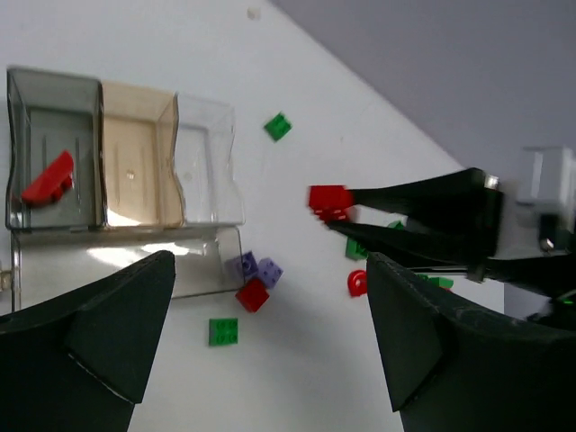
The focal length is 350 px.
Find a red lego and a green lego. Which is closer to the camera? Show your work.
Red lego: at (47, 189), depth ~ 35.0 cm
Green lego: at (279, 126), depth ~ 56.0 cm
Comparison: 35.0 < 56.0
Closer to the camera: red lego
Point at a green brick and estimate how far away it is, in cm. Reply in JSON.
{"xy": [356, 256], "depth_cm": 60.4}
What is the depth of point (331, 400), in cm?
52.7
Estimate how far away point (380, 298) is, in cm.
12.6
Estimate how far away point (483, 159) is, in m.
0.855
